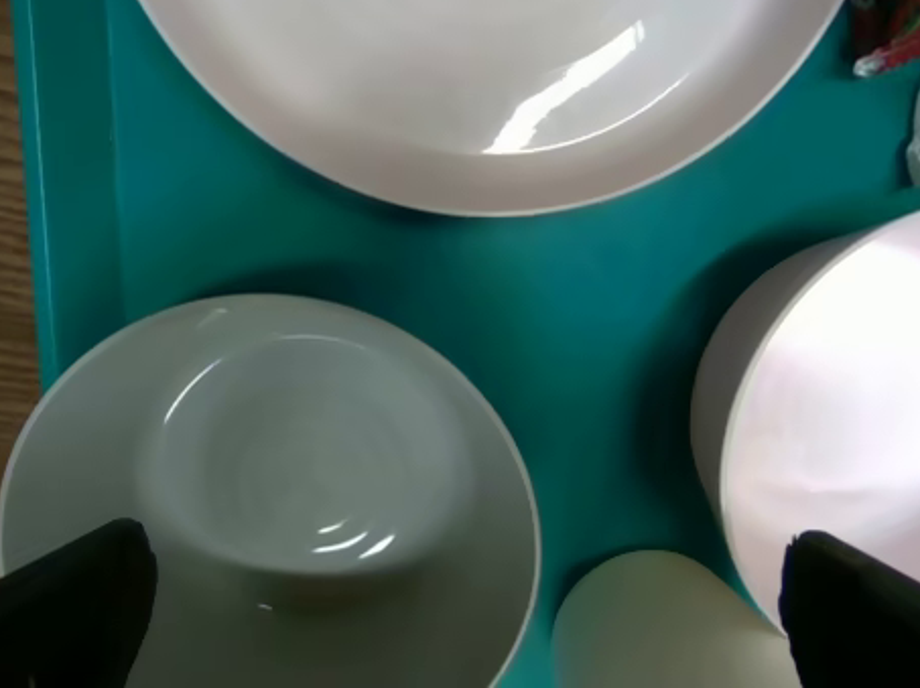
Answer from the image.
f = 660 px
Q1. Which vertical edge of the picture, left or right, is furthest from the pale pink bowl near column 918, row 404?
A1. left

Q2. For a person standing where the camera is and facing the same way, which hand, left or right, is farther from the grey-white bowl near column 269, row 488?
A2. right

